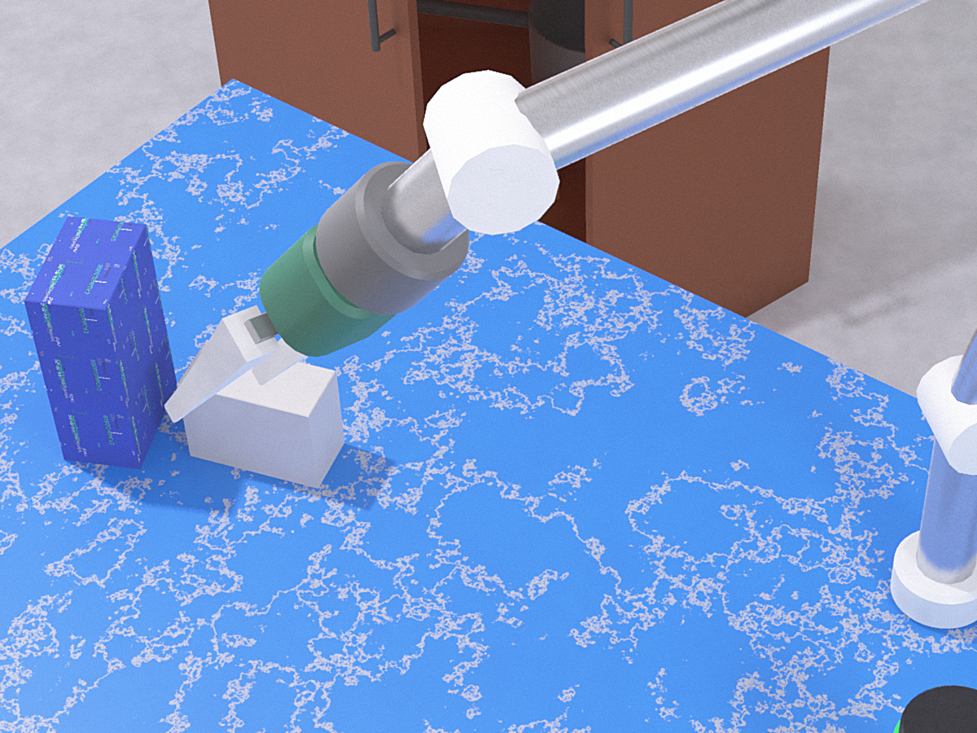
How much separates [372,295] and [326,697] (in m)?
0.490

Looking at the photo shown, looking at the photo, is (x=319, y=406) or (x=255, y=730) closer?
(x=255, y=730)

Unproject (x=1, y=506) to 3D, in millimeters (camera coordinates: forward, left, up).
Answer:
(1639, 373, -107)

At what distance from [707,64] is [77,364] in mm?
703

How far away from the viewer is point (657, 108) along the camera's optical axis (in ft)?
3.406

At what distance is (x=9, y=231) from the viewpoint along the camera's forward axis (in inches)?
128.78

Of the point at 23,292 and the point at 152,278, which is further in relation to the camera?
the point at 23,292

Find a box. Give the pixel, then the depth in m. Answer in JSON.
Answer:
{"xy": [271, 424], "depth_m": 1.607}

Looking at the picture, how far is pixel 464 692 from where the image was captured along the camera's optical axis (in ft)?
4.912

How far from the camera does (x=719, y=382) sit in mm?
1708

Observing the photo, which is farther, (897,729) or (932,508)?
(932,508)

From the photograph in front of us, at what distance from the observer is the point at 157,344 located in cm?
166.8

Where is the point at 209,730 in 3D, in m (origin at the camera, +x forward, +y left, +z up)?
(1.482, 0.193, -0.252)

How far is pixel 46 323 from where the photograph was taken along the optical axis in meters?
1.566

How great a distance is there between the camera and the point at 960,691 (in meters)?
1.308

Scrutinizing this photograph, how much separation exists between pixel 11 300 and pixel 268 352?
2.380 feet

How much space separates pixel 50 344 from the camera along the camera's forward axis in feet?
5.185

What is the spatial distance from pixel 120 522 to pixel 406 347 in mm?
280
